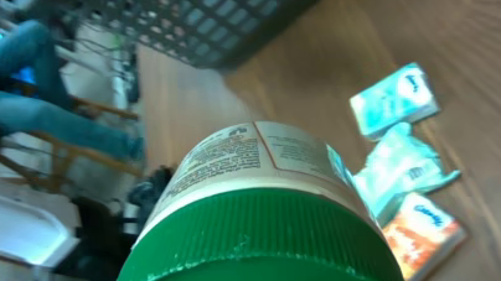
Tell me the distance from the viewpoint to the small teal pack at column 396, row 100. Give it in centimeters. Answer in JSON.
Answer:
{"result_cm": 39}
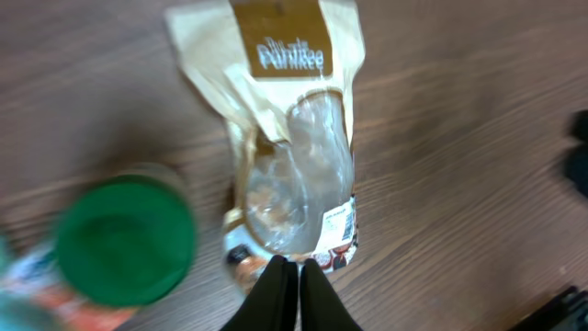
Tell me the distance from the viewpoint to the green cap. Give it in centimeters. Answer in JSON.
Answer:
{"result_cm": 14}
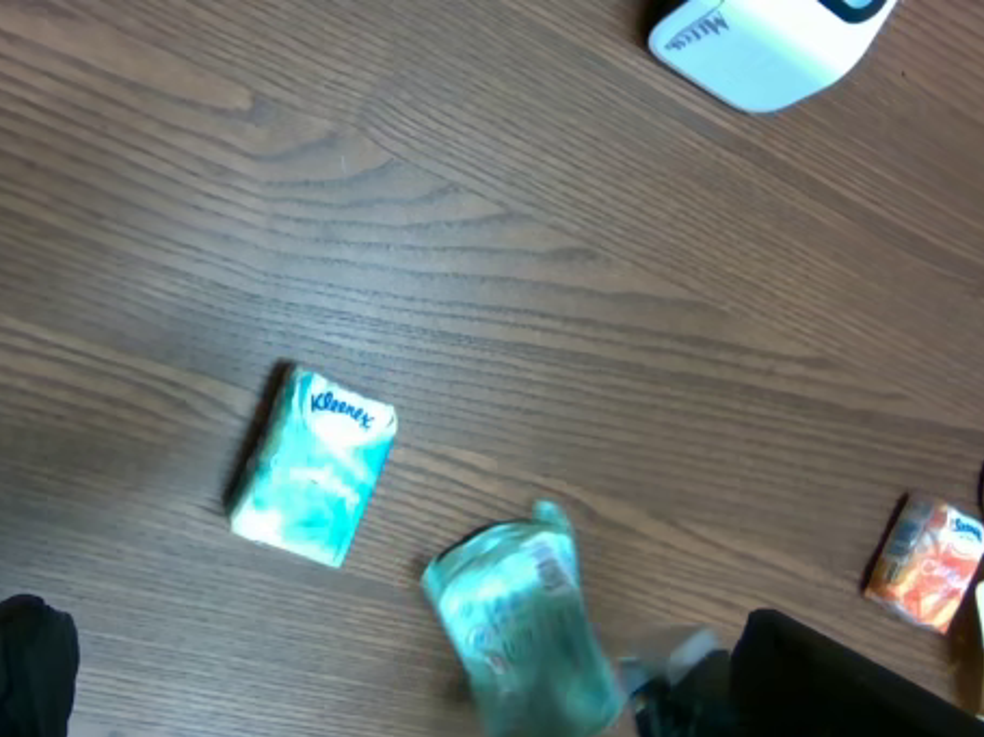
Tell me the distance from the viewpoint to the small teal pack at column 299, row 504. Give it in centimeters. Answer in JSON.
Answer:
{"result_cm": 30}
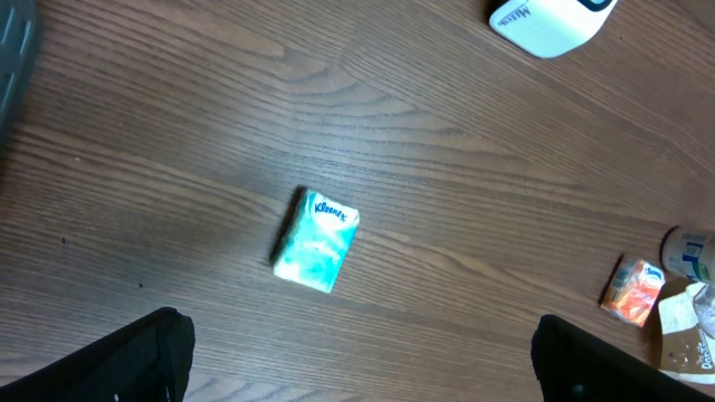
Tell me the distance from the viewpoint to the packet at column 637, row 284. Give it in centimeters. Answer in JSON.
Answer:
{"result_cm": 44}
